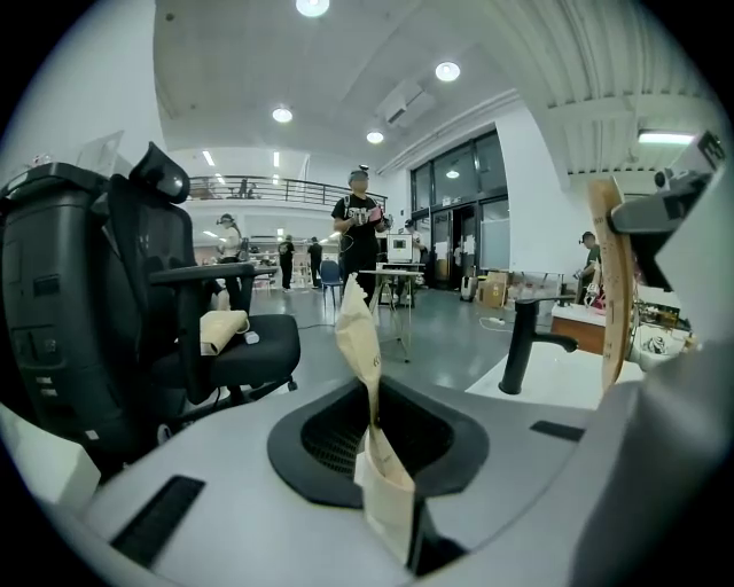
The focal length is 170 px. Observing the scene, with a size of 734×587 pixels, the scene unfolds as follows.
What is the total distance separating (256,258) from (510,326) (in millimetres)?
5624

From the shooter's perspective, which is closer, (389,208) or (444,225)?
(444,225)

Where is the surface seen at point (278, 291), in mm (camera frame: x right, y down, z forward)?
(-2392, 10, 4254)

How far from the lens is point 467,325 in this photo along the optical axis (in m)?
2.000

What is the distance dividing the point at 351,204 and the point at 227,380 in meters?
1.591

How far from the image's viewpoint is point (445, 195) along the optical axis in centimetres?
443.5

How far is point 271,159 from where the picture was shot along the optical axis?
4294 mm

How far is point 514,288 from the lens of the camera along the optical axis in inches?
105.91

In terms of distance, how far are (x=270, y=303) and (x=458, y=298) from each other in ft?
12.954

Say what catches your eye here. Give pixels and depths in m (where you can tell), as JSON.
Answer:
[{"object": "white sink", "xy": [579, 375]}, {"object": "black office chair", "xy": [259, 362], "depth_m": 0.401}]

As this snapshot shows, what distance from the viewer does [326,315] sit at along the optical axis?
93.12 inches

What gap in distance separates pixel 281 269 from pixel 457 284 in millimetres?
4782

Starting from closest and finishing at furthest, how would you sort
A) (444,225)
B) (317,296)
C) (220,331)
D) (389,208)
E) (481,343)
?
(220,331) < (481,343) < (317,296) < (444,225) < (389,208)

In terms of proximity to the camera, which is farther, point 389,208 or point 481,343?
point 389,208

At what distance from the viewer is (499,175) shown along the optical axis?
10.057ft

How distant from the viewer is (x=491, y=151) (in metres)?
3.056

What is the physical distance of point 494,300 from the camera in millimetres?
2839

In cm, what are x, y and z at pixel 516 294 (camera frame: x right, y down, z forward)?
(275.3, 5.0, 266.3)
